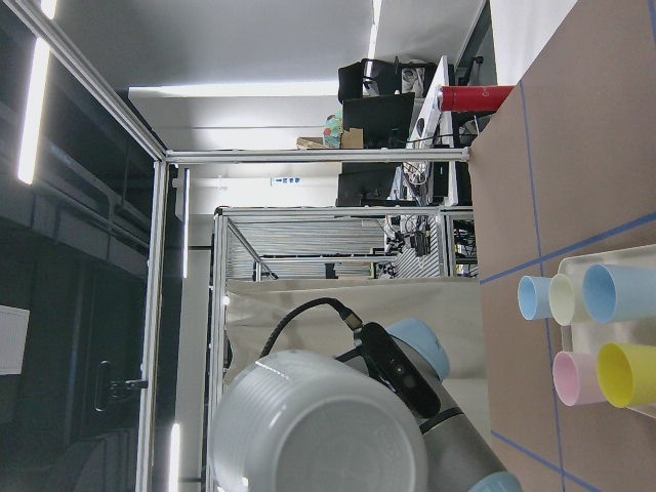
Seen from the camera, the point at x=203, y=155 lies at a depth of 4.6 feet.
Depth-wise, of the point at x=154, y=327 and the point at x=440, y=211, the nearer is the point at x=154, y=327.
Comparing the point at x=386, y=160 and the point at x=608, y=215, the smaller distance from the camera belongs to the point at x=608, y=215.
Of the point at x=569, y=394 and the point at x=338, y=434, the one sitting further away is the point at x=569, y=394.
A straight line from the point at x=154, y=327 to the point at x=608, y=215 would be 3.6 feet long.
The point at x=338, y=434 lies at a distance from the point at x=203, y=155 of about 4.0 feet.
